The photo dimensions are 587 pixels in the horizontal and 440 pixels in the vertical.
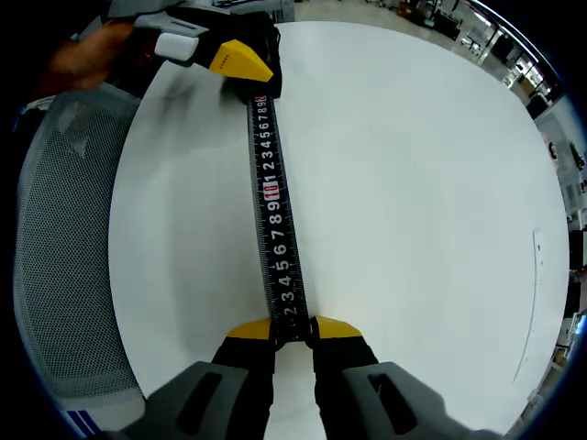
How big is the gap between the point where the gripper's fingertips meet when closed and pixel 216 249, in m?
0.078

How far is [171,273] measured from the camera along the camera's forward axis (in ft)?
0.436

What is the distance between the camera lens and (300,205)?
13.9cm

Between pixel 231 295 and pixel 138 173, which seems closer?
pixel 231 295

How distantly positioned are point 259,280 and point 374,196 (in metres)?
0.105

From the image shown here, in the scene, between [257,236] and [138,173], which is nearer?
[257,236]

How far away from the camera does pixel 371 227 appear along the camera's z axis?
0.134 metres

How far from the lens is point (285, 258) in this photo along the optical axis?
113 mm

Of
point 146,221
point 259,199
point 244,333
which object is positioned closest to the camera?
point 244,333

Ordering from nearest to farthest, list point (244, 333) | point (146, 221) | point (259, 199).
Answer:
point (244, 333), point (259, 199), point (146, 221)

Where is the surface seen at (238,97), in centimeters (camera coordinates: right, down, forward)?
(-5.9, -13.3, 16.1)

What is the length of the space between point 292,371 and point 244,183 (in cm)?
15.0

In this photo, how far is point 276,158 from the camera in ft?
0.413

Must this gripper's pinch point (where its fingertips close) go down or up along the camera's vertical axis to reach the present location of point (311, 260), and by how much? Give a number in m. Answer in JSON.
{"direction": "up", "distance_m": 0.039}

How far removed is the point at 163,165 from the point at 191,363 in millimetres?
186

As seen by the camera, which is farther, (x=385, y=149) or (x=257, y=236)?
(x=385, y=149)

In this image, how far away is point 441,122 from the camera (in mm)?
152

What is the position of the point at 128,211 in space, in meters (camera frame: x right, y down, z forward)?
(-0.173, -0.016, 0.145)

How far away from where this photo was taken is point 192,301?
0.422ft

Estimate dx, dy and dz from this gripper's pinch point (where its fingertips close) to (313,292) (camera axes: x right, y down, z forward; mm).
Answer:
(8, -17, 2)

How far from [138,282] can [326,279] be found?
17.1 cm

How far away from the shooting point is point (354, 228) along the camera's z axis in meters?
0.134

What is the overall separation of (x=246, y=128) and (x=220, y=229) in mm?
91

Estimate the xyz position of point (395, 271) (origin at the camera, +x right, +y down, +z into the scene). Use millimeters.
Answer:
(74, 33, 128)

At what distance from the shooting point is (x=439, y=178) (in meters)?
0.139

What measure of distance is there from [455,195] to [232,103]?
0.237 meters

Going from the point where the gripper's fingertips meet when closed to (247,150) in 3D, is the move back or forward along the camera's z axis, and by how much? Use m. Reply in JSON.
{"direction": "forward", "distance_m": 0.023}
